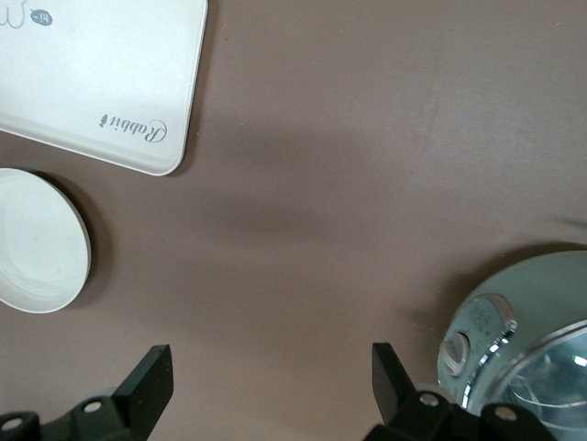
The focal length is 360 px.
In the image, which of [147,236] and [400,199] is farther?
[147,236]

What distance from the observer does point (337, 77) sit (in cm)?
36.6

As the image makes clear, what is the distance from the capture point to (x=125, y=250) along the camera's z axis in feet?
1.525

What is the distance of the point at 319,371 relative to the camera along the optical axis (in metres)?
0.453

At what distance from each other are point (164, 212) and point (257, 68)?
205 mm

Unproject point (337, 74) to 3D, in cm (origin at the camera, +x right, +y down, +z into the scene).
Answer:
(4.3, -15.2, 36.6)

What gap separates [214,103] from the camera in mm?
397

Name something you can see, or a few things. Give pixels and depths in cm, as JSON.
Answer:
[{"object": "shiny metal lid", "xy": [533, 340], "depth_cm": 26.4}]

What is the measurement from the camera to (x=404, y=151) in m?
0.371

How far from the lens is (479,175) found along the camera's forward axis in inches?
14.27

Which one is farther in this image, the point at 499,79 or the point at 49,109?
the point at 49,109

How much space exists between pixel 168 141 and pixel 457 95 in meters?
0.318

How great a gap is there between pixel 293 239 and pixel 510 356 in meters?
0.238

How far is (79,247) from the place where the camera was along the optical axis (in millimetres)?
467

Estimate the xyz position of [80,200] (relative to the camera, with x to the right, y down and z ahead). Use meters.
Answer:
(-0.281, -0.028, 0.460)

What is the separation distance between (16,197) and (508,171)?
23.68 inches

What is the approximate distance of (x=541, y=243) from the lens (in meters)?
0.367

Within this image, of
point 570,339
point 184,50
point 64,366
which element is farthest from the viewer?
point 64,366
